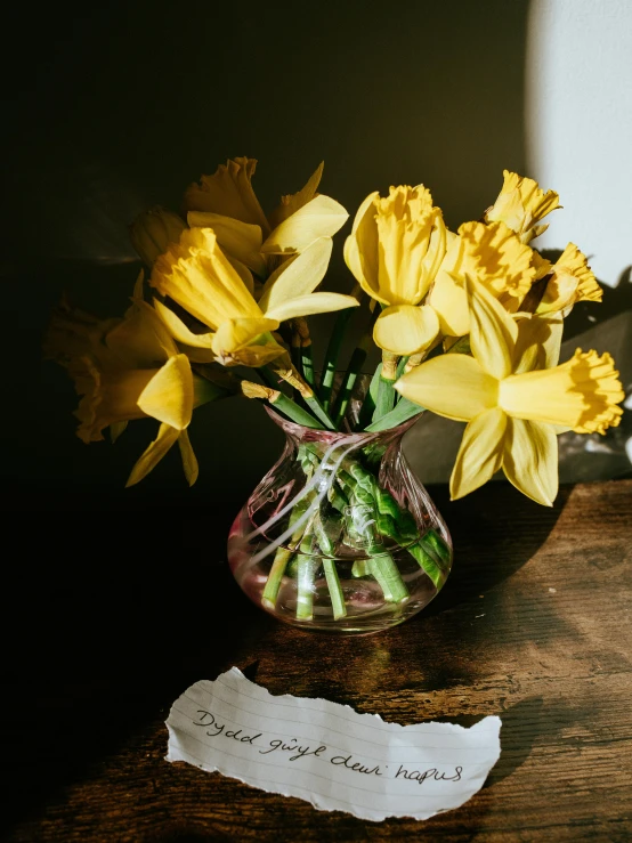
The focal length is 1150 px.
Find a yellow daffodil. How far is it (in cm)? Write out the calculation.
Location: (515, 397)
Edges: (421, 365), (615, 424)
Span in pixels = √((615 − 421)² + (424 − 365)²) = 203 px
Actual span ≈ 8.7 cm
Distance from the camera = focal length × actual span / span in pixels = 1150 × 8.7 / 203 = 49.3 cm
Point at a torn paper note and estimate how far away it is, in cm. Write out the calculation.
Location: (329, 750)
Edges: (167, 722), (484, 779)
Span in pixels = √((484 − 167)² + (779 − 722)²) = 322 px
Actual span ≈ 14.6 cm
Distance from the camera = focal length × actual span / span in pixels = 1150 × 14.6 / 322 = 52.1 cm
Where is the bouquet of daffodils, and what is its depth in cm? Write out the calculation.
Location: (420, 331)
Edges: (55, 322), (616, 372)
Span in pixels = √((616 − 55)² + (372 − 322)²) = 563 px
Actual span ≈ 24.4 cm
Distance from the camera = focal length × actual span / span in pixels = 1150 × 24.4 / 563 = 49.8 cm
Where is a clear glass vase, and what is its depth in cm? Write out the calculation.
Location: (340, 534)
Edges: (244, 507), (450, 566)
Span in pixels = √((450 − 244)² + (566 − 507)²) = 214 px
Actual span ≈ 10.5 cm
Distance from the camera = focal length × actual span / span in pixels = 1150 × 10.5 / 214 = 56.4 cm
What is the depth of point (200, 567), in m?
0.639
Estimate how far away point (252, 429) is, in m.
0.703
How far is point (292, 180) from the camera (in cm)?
62.4
